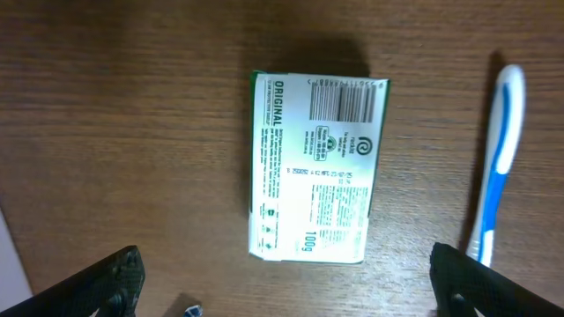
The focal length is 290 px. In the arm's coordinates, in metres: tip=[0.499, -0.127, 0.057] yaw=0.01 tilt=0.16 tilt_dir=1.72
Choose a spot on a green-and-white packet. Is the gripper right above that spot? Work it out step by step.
Green-and-white packet: pixel (317, 167)
Going straight down, the gripper lands at: (281, 212)
Gap right in the picture: about 0.015 m
Gap up in the picture: about 0.022 m
Picture right, in the arm's axes = (cos(yaw), sin(yaw)) = (cos(0.01), sin(0.01)) = (1.000, 0.010)
Picture up, in the arm's axes = (-sin(yaw), cos(yaw)) = (-0.010, 1.000)
Move = gap right * picture right + gap up * picture up = 0.015 * (1.000, 0.010) + 0.022 * (-0.010, 1.000) = (0.015, 0.022) m
Target = tip + move = (0.499, -0.127) + (0.015, 0.022) = (0.514, -0.105) m
Distance to move = sqrt(0.015^2 + 0.022^2) = 0.027 m
Lined up (within 0.02 m)? 0.027 >= 0.02, so no
